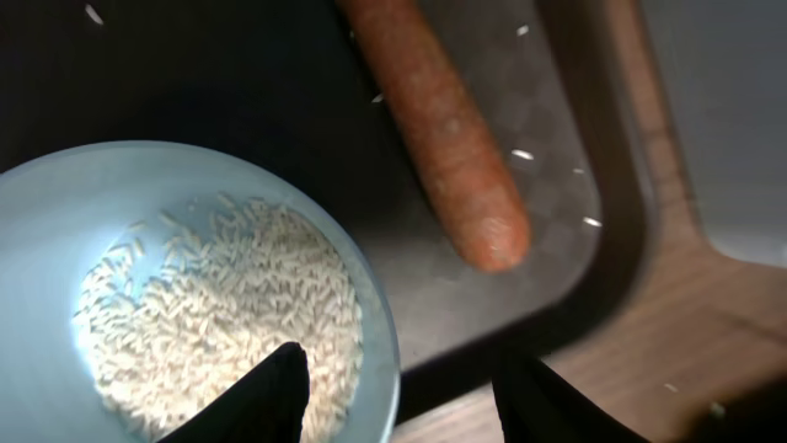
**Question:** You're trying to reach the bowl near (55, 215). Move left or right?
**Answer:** left

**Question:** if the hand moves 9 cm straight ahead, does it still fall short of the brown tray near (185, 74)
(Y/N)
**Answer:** N

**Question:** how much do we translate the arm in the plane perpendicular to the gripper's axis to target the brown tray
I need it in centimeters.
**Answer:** left by 6.9 cm / up by 5.8 cm

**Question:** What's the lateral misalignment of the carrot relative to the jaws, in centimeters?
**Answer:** right by 1.5 cm

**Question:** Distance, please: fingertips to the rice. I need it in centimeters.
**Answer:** 7.0 cm

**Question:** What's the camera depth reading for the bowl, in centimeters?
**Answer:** 11.1 cm

